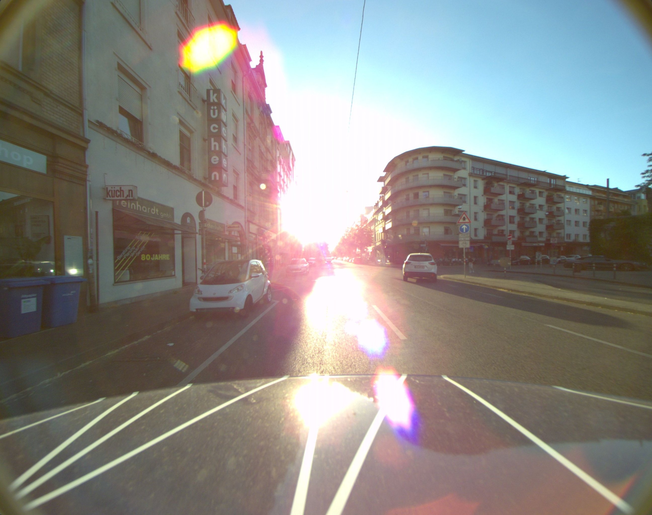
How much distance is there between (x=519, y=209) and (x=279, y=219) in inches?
1801

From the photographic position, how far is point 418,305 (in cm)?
733

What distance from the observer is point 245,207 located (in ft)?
57.7

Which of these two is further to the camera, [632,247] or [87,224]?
[632,247]

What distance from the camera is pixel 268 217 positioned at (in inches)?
958

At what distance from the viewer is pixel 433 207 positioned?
35888mm

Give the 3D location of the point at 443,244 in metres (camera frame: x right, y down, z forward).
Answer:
(17.49, -2.41, 34.61)

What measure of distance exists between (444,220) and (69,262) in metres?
38.3

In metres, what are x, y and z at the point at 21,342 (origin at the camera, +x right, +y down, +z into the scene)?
(-5.72, 1.54, 4.28)

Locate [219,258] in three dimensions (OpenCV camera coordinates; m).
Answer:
(-6.66, -0.08, 14.20)

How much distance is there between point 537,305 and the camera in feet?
24.7

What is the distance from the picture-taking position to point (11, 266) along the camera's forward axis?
5427 mm

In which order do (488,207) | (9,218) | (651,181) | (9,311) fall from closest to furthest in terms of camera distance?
(9,311) < (9,218) < (651,181) < (488,207)

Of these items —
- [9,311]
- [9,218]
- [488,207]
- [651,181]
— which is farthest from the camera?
[488,207]

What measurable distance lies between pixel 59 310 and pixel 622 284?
21918 mm

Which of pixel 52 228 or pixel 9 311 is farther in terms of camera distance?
pixel 52 228

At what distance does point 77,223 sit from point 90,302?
2.07 metres

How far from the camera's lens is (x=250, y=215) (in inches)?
751

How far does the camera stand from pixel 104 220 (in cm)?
658

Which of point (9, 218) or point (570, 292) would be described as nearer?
point (9, 218)

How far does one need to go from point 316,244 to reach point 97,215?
72.1 meters

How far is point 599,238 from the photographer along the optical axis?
23.1 metres

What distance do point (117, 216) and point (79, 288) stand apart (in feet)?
8.34
